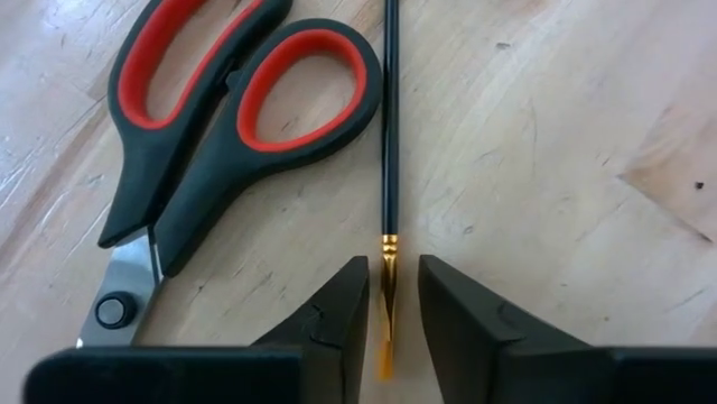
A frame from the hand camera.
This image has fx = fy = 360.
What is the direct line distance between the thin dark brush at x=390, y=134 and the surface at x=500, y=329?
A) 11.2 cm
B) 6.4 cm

B

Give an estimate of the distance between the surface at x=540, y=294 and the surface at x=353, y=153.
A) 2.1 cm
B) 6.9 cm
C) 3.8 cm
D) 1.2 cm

B

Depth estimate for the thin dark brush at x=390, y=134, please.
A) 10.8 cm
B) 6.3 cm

A

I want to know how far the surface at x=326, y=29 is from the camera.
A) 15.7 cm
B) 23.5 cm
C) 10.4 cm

C

